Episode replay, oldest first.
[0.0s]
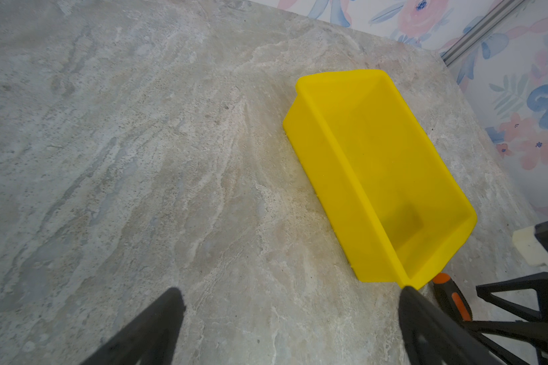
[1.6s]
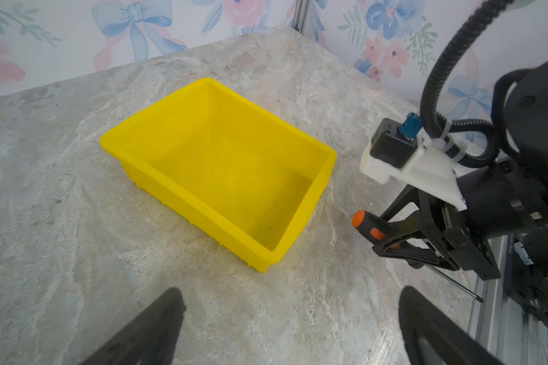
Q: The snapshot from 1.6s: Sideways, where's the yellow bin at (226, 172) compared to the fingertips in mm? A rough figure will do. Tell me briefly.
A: My estimate is 97 millimetres to the left.
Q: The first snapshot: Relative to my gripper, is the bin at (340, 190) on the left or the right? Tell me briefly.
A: The bin at (340, 190)? right.
